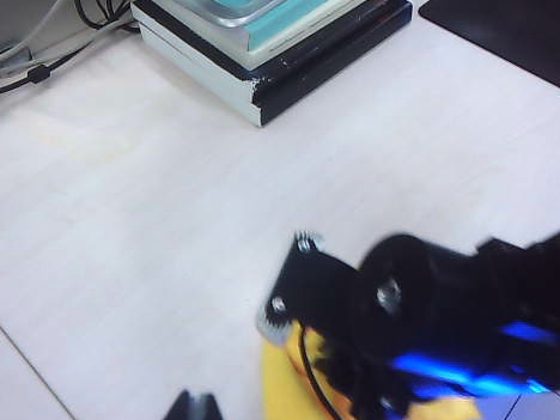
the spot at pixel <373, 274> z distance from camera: 27.3 centimetres
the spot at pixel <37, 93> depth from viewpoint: 60.5 centimetres
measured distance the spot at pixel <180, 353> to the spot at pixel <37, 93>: 35.4 centimetres
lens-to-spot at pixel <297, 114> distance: 62.3 centimetres
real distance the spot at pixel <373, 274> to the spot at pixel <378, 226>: 27.2 centimetres
